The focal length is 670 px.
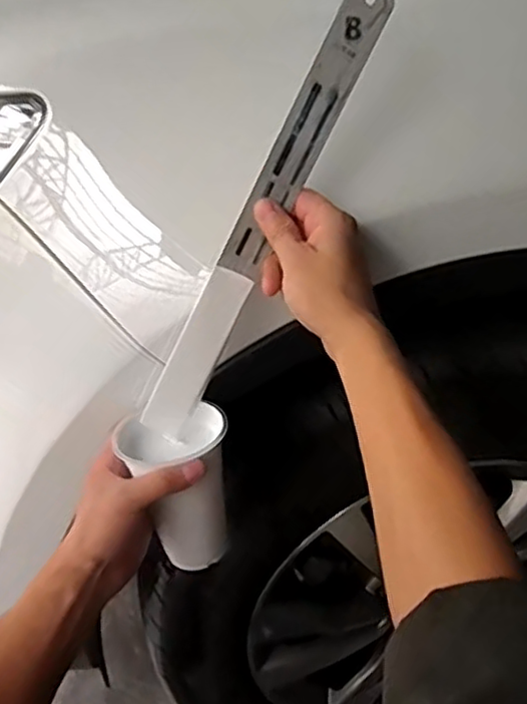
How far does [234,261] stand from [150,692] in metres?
0.907

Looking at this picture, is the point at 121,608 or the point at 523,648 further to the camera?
the point at 121,608

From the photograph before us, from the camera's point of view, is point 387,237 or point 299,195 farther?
point 387,237

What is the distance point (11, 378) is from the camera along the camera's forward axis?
2.493 feet

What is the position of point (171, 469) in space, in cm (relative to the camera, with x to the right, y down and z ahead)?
(-6.7, 8.7, 48.8)

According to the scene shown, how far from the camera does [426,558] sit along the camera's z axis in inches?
14.41

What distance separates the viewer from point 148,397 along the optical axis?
1.731 feet

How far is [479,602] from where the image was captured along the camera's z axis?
0.303 meters

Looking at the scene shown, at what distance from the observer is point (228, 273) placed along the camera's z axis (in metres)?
0.497

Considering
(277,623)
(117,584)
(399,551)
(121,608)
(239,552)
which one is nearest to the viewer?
(399,551)

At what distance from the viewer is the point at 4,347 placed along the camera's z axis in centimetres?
77.1

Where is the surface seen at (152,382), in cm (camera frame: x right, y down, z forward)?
(-8.6, 2.4, 52.3)

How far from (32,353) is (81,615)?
0.371 meters

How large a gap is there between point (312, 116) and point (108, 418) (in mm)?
291

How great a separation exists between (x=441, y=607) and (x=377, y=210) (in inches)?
12.60

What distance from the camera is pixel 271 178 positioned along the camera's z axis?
18.86 inches

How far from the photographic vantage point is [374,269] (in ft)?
1.792

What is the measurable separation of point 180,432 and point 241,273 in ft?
0.455

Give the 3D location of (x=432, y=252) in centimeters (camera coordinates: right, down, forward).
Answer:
(13.9, -8.1, 55.0)

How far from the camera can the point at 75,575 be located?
0.460 meters

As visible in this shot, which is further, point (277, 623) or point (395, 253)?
point (277, 623)

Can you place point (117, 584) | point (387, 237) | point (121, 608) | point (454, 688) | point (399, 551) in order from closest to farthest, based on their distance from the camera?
point (454, 688), point (399, 551), point (117, 584), point (387, 237), point (121, 608)

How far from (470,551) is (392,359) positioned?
125mm
